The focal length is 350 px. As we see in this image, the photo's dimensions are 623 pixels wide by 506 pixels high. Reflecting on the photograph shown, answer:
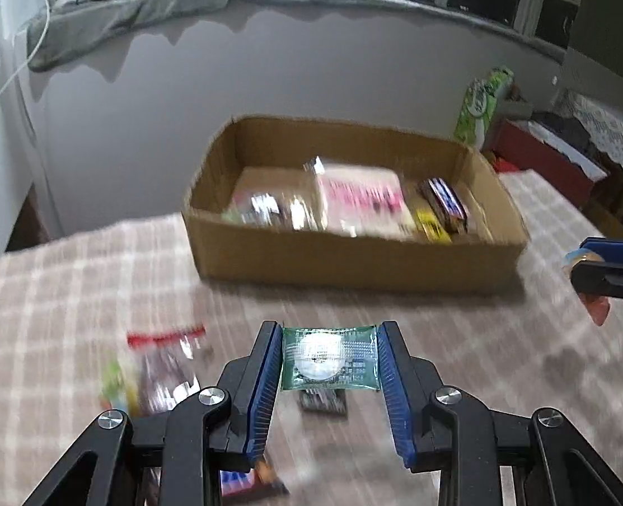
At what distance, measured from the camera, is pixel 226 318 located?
23.6cm

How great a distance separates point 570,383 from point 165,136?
0.75 meters

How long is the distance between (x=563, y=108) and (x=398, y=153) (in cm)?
112.8

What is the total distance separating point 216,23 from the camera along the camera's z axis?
0.52 metres

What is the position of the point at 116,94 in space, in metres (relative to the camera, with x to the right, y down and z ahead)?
(-0.378, -0.296, 0.533)

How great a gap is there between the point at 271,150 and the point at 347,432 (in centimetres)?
28.0

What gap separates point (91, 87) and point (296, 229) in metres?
0.58

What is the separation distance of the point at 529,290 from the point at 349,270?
0.18 meters

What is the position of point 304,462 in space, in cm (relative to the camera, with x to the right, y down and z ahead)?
(-0.6, 11.8, 16.9)

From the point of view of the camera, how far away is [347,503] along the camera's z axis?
0.15m

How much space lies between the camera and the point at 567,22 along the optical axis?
1330 mm

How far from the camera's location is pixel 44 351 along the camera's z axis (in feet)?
0.63

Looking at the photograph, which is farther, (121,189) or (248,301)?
(121,189)

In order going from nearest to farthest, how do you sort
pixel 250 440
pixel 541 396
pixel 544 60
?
pixel 250 440 < pixel 541 396 < pixel 544 60

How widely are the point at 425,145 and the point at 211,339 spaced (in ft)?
0.94

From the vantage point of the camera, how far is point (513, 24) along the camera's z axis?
150.1 cm

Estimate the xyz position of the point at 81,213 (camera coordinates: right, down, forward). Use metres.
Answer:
(-0.528, -0.085, 0.659)

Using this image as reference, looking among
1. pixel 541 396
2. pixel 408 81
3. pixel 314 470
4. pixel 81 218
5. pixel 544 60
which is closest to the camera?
pixel 314 470

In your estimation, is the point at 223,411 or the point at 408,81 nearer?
the point at 223,411

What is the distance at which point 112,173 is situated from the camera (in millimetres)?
635

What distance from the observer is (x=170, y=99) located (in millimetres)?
586

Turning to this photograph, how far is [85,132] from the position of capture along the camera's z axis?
0.55 m

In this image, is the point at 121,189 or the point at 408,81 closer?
the point at 121,189
